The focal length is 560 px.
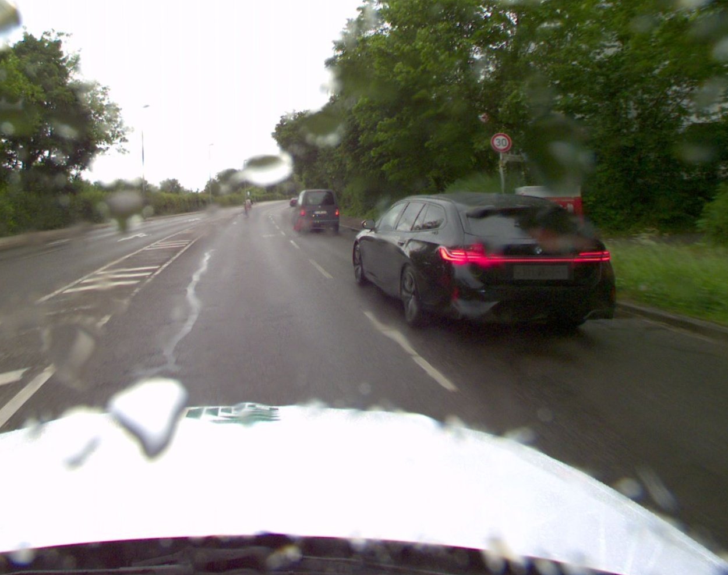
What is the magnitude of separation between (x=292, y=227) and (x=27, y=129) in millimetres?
14886

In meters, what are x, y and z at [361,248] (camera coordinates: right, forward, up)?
(-0.09, 9.47, 0.63)

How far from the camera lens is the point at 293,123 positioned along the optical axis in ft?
167

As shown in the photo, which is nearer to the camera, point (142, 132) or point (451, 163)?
point (451, 163)

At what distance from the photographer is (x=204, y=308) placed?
694 cm

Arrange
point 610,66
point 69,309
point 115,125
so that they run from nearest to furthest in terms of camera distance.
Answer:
point 69,309
point 610,66
point 115,125

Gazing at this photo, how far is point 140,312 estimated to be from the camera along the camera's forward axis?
6.53 meters

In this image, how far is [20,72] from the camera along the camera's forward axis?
80.4 ft

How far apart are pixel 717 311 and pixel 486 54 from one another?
1539 centimetres

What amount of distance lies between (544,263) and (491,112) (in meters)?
16.1

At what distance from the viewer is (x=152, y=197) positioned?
5476cm

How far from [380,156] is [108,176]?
44373 mm

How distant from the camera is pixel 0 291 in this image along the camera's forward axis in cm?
784

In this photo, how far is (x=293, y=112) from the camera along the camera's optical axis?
5254 cm

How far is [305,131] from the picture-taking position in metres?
49.4

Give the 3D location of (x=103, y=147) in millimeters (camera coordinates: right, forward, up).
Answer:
(-17478, 34686, 9088)

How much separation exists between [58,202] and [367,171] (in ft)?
59.7

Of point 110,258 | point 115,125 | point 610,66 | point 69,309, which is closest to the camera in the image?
point 69,309

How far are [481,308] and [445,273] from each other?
16.8 inches

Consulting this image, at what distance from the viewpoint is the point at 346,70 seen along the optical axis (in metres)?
26.8

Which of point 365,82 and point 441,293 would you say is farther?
point 365,82

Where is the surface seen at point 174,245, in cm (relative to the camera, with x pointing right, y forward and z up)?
(-538, 1537, 107)

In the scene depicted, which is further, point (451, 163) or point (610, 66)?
point (451, 163)
